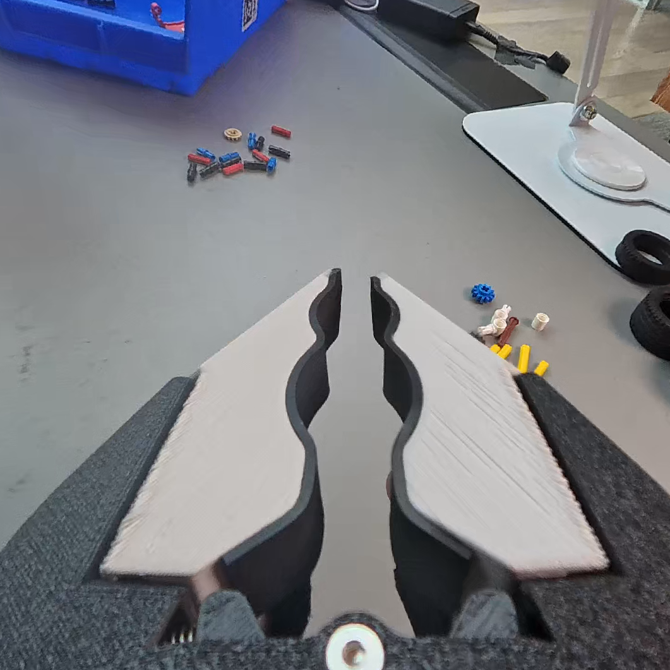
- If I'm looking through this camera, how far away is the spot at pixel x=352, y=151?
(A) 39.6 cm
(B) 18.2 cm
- (A) 39.6 cm
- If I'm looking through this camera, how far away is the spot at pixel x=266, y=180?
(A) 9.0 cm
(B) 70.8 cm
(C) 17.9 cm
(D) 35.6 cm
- (D) 35.6 cm
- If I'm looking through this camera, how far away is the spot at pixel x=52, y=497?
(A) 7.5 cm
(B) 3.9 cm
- (A) 7.5 cm
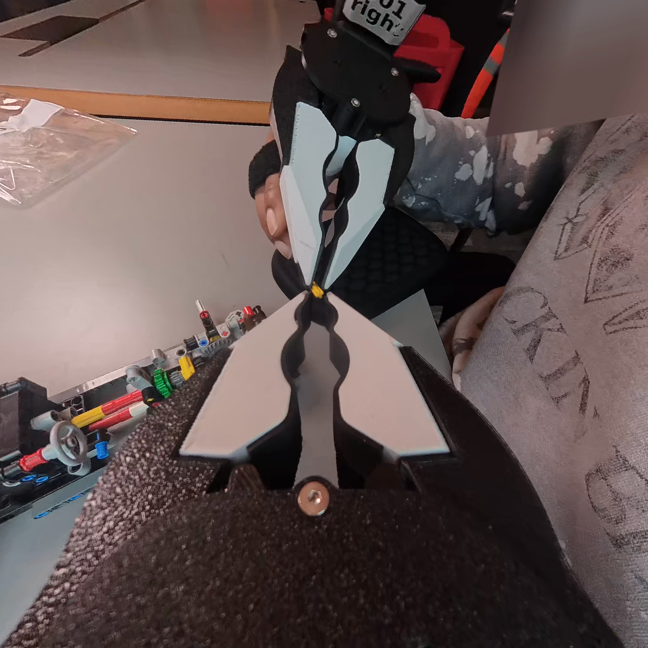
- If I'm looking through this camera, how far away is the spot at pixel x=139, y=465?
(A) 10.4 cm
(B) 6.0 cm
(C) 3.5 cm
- (B) 6.0 cm
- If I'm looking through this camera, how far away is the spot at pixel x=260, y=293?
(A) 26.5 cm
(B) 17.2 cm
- (A) 26.5 cm
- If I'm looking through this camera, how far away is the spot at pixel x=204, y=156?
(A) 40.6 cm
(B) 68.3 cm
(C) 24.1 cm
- (A) 40.6 cm
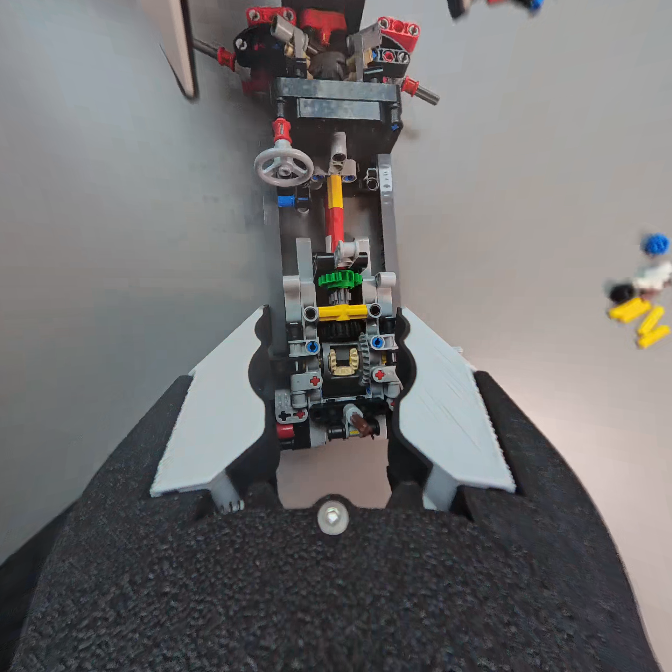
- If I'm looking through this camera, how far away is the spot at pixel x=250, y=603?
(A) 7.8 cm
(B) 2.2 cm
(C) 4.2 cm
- (C) 4.2 cm
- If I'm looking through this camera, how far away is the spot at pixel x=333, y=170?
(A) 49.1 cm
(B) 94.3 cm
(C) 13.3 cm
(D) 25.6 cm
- (C) 13.3 cm
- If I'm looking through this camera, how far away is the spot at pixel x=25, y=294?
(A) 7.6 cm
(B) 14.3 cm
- (B) 14.3 cm
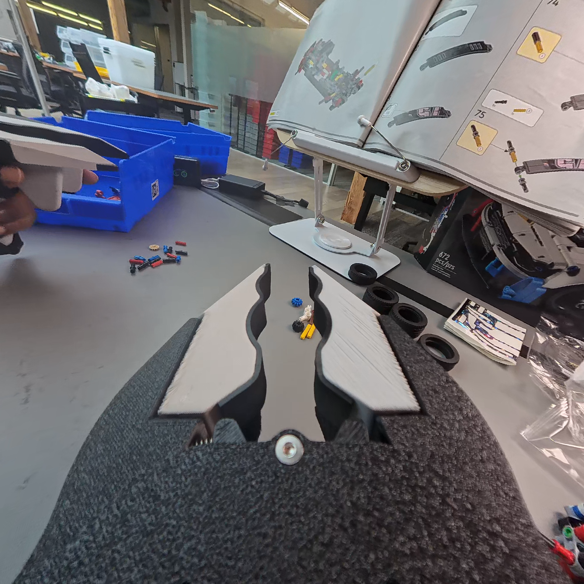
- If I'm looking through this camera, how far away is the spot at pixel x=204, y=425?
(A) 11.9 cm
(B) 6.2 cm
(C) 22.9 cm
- (B) 6.2 cm
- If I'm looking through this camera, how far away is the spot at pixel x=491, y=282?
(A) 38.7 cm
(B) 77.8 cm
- (A) 38.7 cm
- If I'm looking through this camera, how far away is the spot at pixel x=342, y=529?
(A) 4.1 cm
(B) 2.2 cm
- (A) 4.1 cm
